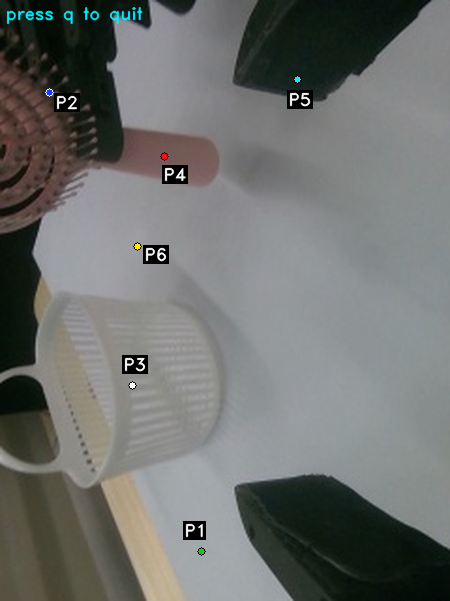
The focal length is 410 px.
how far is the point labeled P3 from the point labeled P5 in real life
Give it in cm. Roughly 18.9 centimeters.
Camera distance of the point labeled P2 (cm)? Roughly 16.8 centimeters from the viewpoint.
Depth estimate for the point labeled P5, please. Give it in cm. Looks like 8.7 centimeters.
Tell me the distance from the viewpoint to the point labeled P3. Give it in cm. Roughly 23.4 centimeters.
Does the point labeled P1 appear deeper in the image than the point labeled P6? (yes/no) No.
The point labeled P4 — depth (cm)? It's about 22.7 centimeters away.
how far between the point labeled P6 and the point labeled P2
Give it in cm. They're about 23.0 centimeters apart.
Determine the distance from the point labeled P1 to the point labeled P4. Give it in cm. Looks like 28.2 centimeters.
